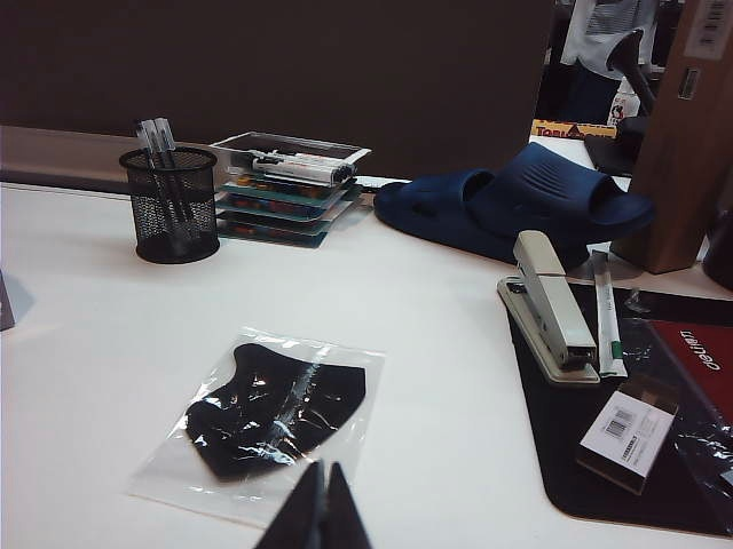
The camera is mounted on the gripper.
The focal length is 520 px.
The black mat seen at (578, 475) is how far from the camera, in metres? 0.311 metres
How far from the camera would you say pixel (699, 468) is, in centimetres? 31.7 centimetres
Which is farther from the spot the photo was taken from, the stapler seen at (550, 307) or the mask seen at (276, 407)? the stapler
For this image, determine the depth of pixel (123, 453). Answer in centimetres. 30.8 centimetres
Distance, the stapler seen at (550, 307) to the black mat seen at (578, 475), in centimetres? 13.3 centimetres
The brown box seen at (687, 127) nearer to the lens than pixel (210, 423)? no
